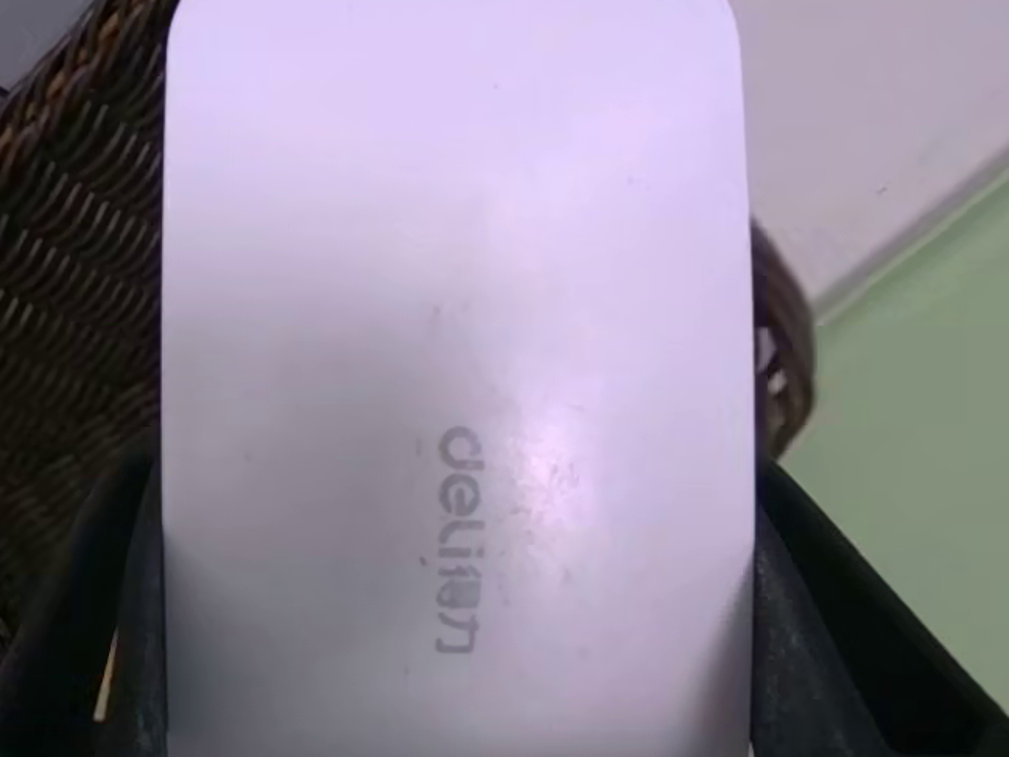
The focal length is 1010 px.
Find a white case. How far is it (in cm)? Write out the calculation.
Pixel: (463, 419)
Edge pixels: (164, 476), (752, 476)
Apparent size = 752 - 164 = 588 px
Physical size ~ 6.7 cm
Depth = focal length * physical size / apparent size = 1010 * 6.7 / 588 = 11.5 cm
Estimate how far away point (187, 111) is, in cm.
11.6
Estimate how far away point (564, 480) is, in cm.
11.2
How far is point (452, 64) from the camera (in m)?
0.112
